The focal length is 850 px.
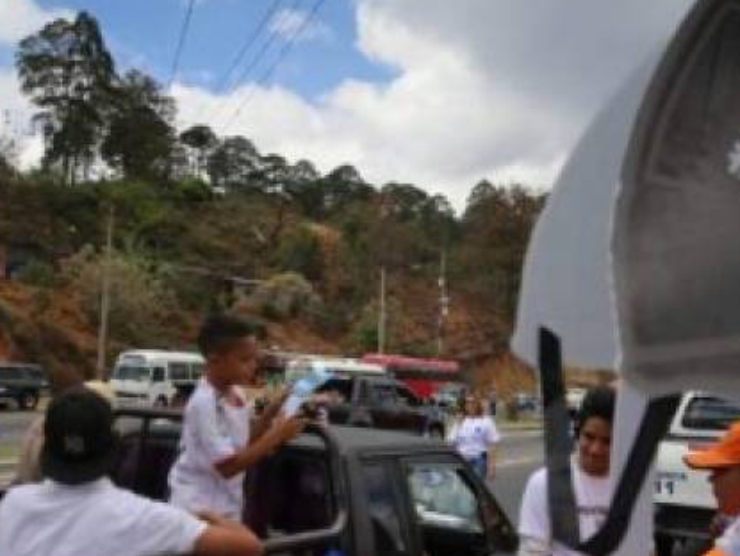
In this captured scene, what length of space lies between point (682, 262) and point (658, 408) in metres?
0.17

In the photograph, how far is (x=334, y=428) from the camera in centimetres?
355

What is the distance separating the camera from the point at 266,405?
363 centimetres

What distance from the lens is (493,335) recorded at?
62.0 meters

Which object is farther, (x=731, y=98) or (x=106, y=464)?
(x=106, y=464)

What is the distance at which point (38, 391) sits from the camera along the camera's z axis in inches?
1237

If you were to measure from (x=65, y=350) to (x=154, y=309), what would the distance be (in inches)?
285

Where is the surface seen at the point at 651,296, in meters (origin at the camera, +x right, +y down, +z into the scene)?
(0.26, 0.02, 0.81)

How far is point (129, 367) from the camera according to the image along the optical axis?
3041 cm

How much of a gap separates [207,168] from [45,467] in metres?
78.3

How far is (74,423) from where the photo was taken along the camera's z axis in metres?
2.39

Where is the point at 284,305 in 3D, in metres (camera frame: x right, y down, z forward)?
(-5.64, 1.95, 55.98)

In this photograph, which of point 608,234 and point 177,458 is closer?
point 608,234

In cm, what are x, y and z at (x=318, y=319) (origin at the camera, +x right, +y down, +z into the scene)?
(-354, 298, 5784)

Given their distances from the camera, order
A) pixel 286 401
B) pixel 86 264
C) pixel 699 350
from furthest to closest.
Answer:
pixel 86 264 > pixel 286 401 > pixel 699 350

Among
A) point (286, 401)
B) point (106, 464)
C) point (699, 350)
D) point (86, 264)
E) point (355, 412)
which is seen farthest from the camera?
point (86, 264)

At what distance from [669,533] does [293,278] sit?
49727 millimetres

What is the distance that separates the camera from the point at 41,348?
128 feet

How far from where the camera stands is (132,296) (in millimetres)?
45533

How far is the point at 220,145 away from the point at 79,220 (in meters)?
25.0

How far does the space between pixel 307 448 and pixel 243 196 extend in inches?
2738

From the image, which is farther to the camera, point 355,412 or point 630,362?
point 355,412

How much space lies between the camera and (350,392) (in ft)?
74.7
